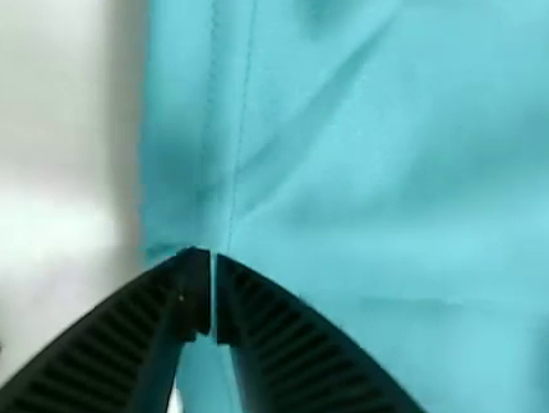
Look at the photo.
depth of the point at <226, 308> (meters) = 0.11
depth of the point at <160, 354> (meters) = 0.10
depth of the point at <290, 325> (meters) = 0.11
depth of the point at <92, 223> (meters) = 0.15
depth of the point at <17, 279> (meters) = 0.15
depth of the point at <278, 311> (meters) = 0.11
